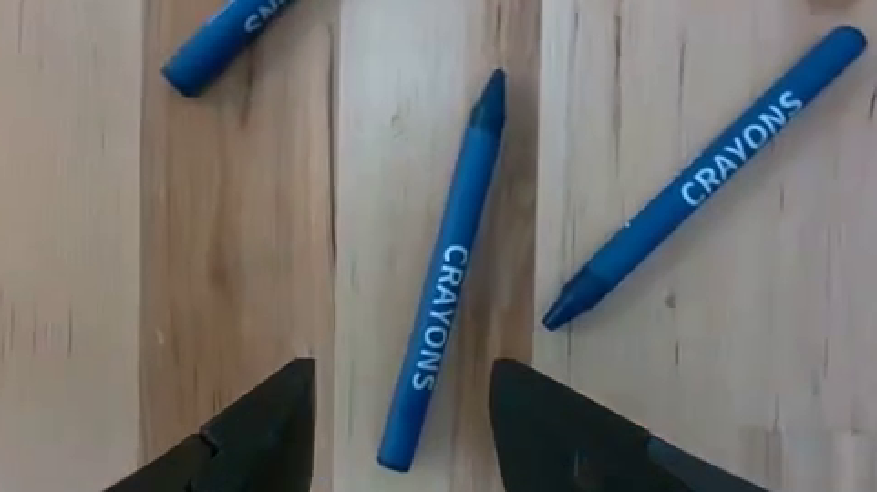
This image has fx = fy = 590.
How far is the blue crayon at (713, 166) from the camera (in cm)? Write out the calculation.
Actual span ≈ 8.8 cm
Edges: (546, 324), (858, 31)
Span in the image = sqrt((858 - 546)^2 + (324 - 31)^2) = 428 px
Distance = focal length * actual span / span in the image = 590 * 8.8 / 428 = 12.1 cm
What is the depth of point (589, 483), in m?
0.072
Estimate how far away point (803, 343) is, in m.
0.130
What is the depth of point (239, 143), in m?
0.130
